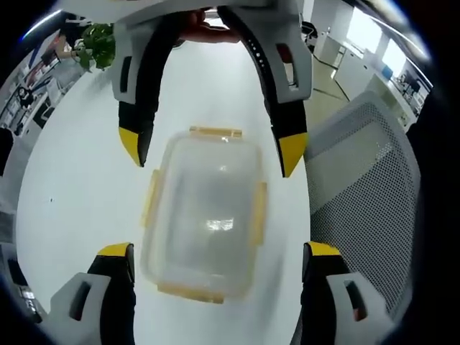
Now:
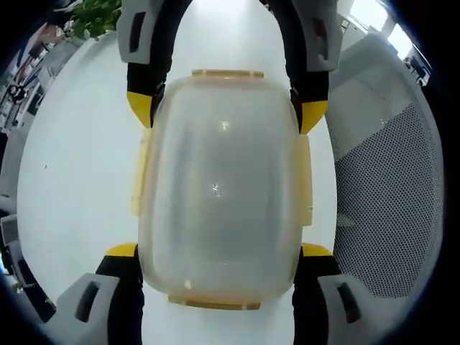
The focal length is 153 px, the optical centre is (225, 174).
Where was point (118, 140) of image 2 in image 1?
[121, 204]
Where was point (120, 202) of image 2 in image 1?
hidden
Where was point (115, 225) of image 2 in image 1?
hidden
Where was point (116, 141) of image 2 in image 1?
[119, 204]
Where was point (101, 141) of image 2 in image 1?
[105, 199]
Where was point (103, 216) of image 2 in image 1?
hidden
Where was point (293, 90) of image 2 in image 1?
moved
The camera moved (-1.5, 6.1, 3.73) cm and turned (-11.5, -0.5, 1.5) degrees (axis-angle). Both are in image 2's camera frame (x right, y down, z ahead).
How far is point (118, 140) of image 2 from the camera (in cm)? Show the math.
Same point in image 1: (121, 204)
Lens distortion: too large to triangulate
Depth: about 17.9 cm
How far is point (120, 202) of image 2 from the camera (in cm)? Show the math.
Same point in image 1: hidden, so can't triangulate
Depth: about 16.0 cm
